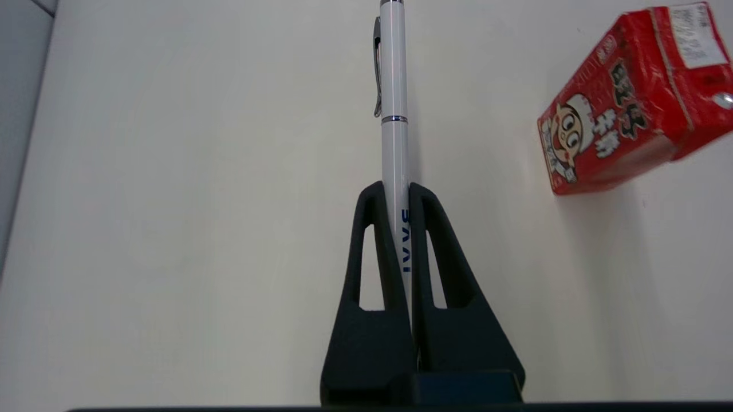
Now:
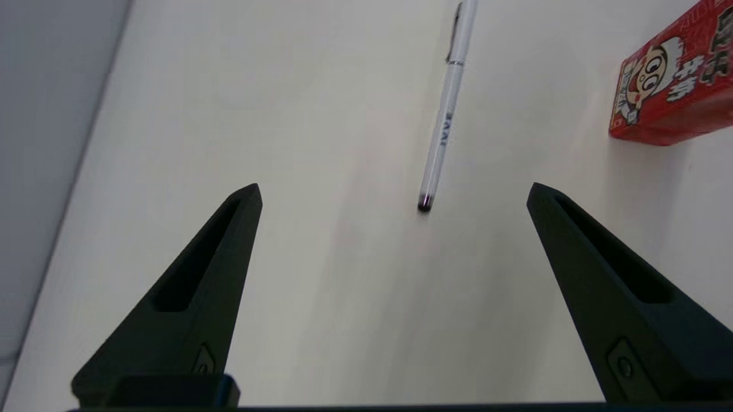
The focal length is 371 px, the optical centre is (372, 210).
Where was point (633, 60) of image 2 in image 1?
[547, 119]
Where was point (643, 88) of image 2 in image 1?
[569, 145]
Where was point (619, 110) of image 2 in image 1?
[554, 169]
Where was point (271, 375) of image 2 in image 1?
out of view
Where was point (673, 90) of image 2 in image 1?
[599, 146]
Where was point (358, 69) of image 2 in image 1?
[279, 200]
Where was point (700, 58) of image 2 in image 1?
[610, 112]
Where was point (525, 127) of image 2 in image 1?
[469, 210]
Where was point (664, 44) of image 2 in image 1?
[570, 102]
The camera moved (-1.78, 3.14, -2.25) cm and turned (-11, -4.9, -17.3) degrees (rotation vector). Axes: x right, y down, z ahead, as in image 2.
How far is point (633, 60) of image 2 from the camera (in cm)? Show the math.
Match in image 1: (547, 119)
Lens distortion: small
With the camera's turn undone = (547, 119) rotated by (11, 4.9, 17.3) degrees = (631, 103)
Disparity in y = 103 − 60 = 43 px
Pixels from centre = 103 − 210 = -107 px
Depth = (focal length × move down − pixels from centre × move ahead) ÷ disparity = (371 × 3.14 − (-107) × (-2.25)) ÷ 43 = (1164.94 − 240.75) ÷ 43 = 924.19 ÷ 43 = 21.5 cm
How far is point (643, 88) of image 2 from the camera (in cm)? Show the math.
Match in image 1: (569, 145)
Lens distortion: small
With the camera's turn undone = (569, 145) rotated by (11, 4.9, 17.3) degrees = (643, 138)
Disparity in y = 138 − 88 = 50 px
Pixels from centre = 138 − 210 = -72 px
Depth = (focal length × move down − pixels from centre × move ahead) ÷ disparity = (371 × 3.14 − (-72) × (-2.25)) ÷ 50 = (1164.94 − 162) ÷ 50 = 1002.94 ÷ 50 = 20.1 cm
